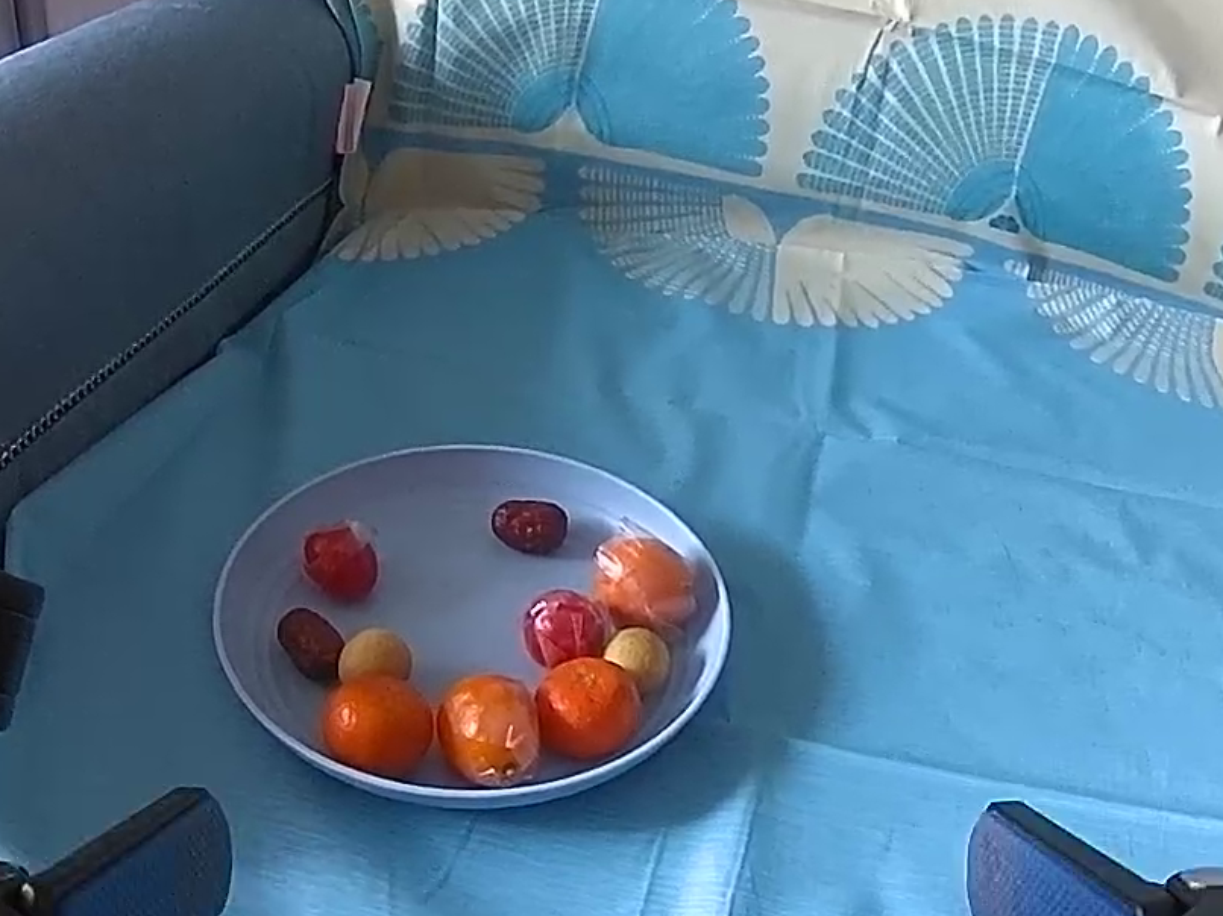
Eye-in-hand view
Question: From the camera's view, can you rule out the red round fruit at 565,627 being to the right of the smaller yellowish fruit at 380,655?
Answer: no

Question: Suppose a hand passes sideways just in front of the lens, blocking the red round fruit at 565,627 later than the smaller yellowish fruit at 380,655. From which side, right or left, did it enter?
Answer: left

